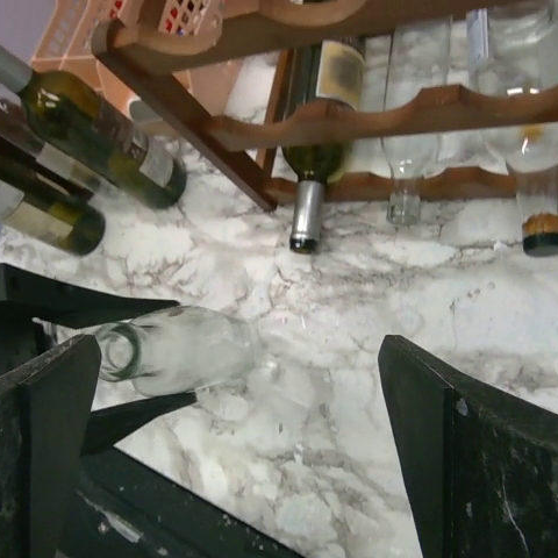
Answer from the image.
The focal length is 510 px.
For the fingertips to be even with the white label located at <476, 22>, the arm must advance 36.9 cm.
The left/right displacement of the black cap located at <544, 244> relative to the tool tip is 21.6 cm to the right.
The arm's lateral step to align the jaws with the white label located at <476, 22> is 19.4 cm to the right.
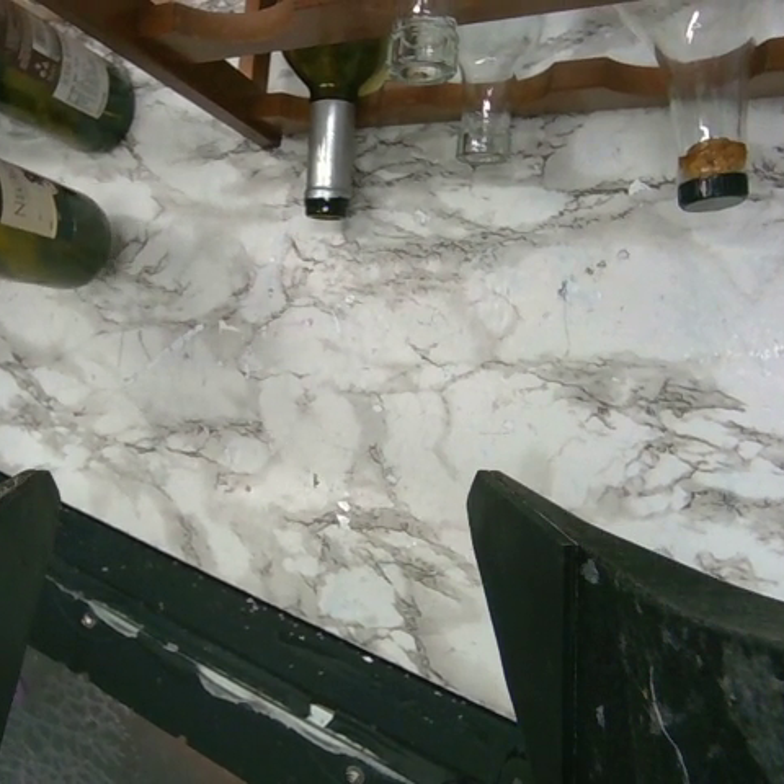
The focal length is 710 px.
For the fingertips to be even with the white label located at <28, 211>, the arm must advance 29.8 cm.
The left/right displacement of the wine rack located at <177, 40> relative to the tool tip is 5.2 cm to the left.
The arm's lateral step to align the jaws with the wine bottle located at <340, 69> is 3.6 cm to the right.
